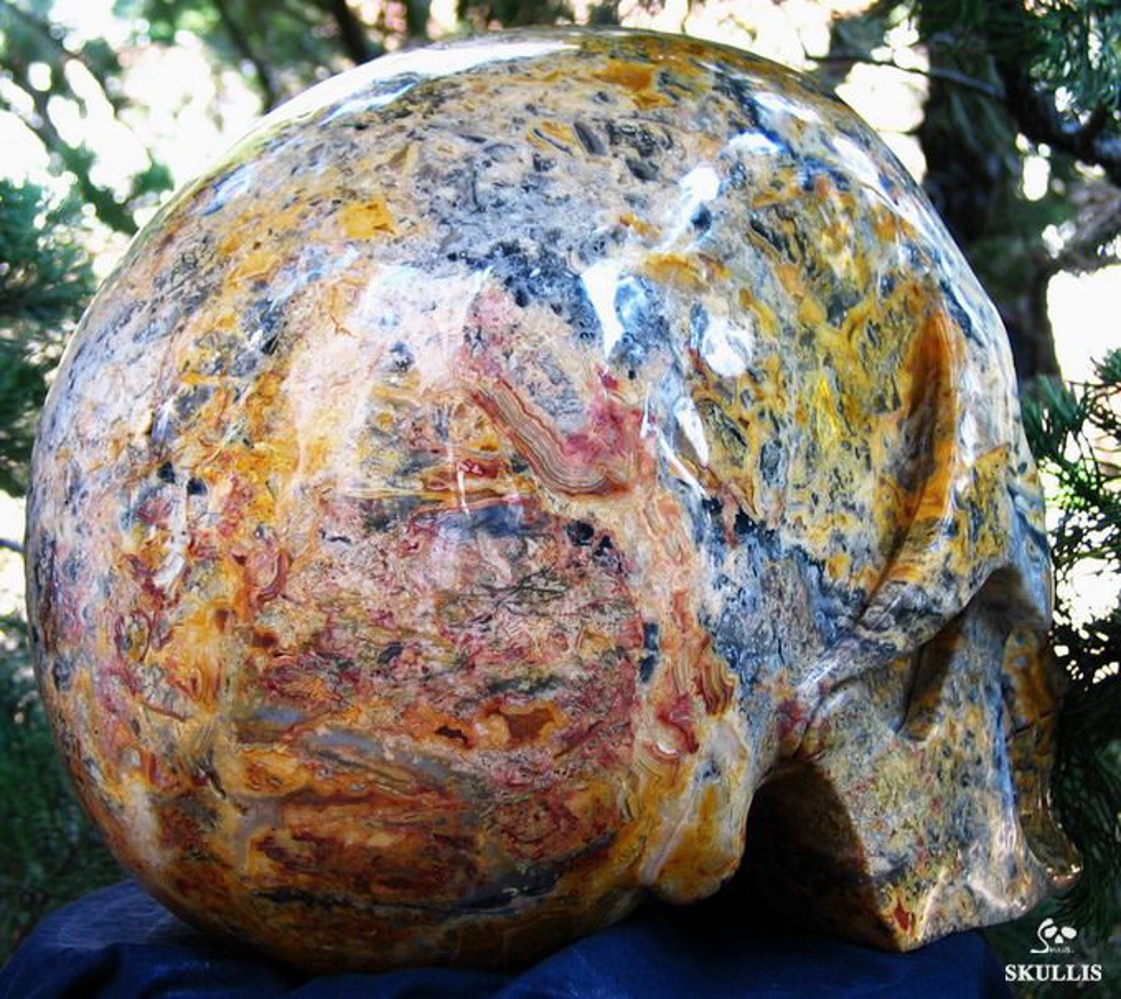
Let's figure out how wide the polished crystal skull is.
A: 9.4 cm
B: 19.1 cm
Answer: B
